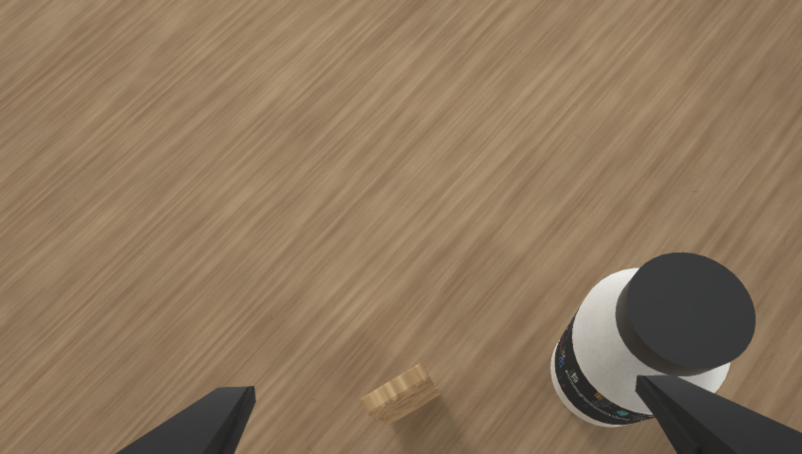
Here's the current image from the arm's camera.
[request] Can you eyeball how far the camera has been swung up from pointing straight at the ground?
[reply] 25 deg
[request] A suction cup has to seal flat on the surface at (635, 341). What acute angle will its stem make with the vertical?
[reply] 90 deg
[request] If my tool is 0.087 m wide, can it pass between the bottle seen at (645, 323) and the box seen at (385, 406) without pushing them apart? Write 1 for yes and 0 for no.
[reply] 0
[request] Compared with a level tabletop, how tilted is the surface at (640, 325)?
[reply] 1 deg
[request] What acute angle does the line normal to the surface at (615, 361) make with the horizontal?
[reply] 24 deg
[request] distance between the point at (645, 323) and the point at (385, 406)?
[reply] 0.096 m
